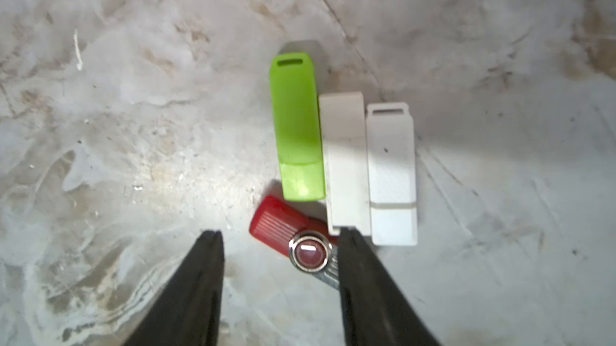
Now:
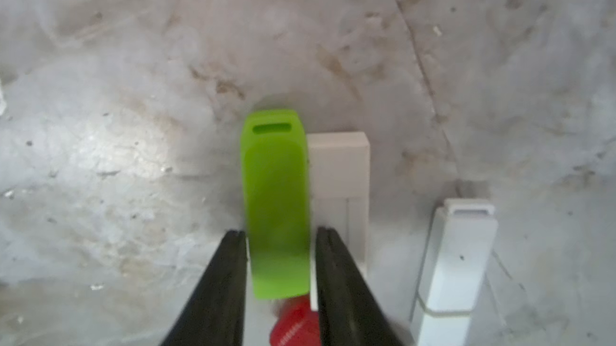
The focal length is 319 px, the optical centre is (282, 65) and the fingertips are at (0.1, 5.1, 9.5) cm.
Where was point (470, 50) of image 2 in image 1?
out of view
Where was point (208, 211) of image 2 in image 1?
[198, 127]
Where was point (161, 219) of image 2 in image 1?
[171, 134]
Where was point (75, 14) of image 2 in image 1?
[111, 3]
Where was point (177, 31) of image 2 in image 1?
[165, 4]
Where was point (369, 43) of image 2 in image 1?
out of view
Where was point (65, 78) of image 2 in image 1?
[110, 42]
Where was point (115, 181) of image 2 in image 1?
[141, 108]
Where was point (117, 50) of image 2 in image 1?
[135, 21]
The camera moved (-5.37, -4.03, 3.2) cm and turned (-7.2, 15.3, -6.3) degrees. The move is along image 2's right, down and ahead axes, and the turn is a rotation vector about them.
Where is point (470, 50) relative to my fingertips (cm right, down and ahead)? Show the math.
Match in image 1: out of view, so can't triangulate
Estimated depth ≈ 9.3 cm
Right of the camera = (x − centre x) × depth ÷ focal length = (470 − 282) × 9.3 ÷ 319 = 5.5 cm
Down from the camera = (y − centre y) × depth ÷ focal length = (50 − 65) × 9.3 ÷ 319 = -0.4 cm
From the fingertips = (right, down, depth) − fingertips = (5.5, -0.4, 9.3) − (0.1, 5.1, 9.5) = (5.4, -5.5, -0.2) cm
Between the fingers? no
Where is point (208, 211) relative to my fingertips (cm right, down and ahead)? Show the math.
Match in image 1: (198, 127)
Lens distortion: small
Corrected for the turn = (198, 127) rotated by (7.2, -15.3, 6.3) degrees = (95, 75)
Parallax in y = 75 − 211 = -136 px
Pixels from centre = 75 − 65 = 10 px
Depth = (focal length × move down − pixels from centre × move ahead) ÷ parallax = (319 × (-4.03) − 10 × 3.2) ÷ (-136) = (-1285.57 − 32) ÷ (-136) = -1317.57 ÷ (-136) = 9.7 cm
Right of the camera ≈ -2.3 cm
Down from the camera ≈ 4.2 cm
From the fingertips = (right, down, depth) − fingertips = (-2.3, 4.2, 9.7) − (0.1, 5.1, 9.5) = (-2.4, -0.9, 0.2) cm
Between the fingers? maybe
